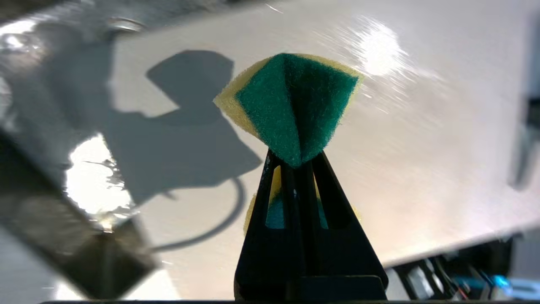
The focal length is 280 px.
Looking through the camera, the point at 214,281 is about 385 millimetres away.
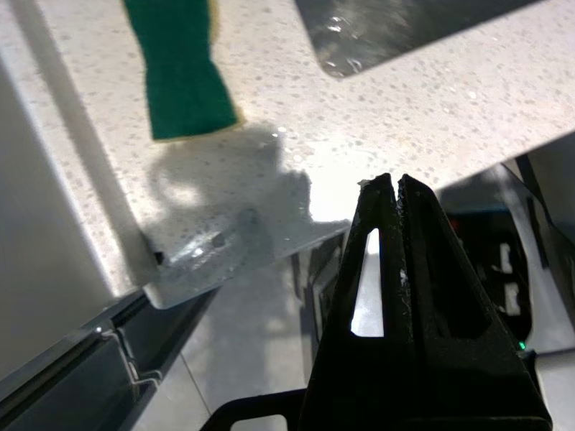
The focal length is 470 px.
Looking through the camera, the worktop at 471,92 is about 323 millimetres away.
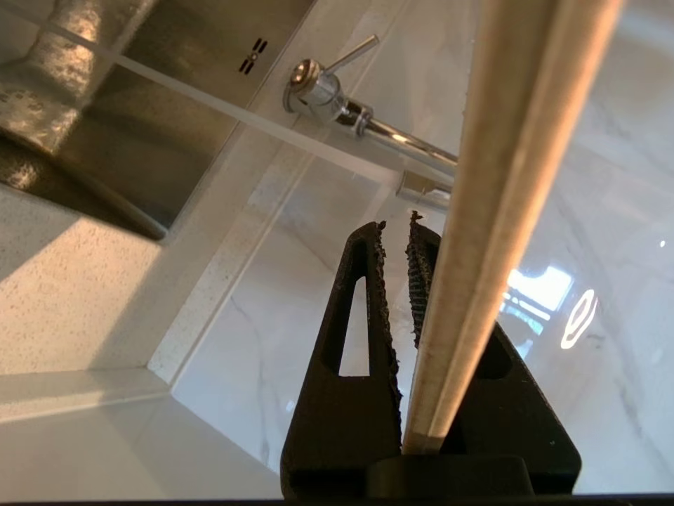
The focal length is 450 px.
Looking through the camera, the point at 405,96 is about 618 millimetres away.
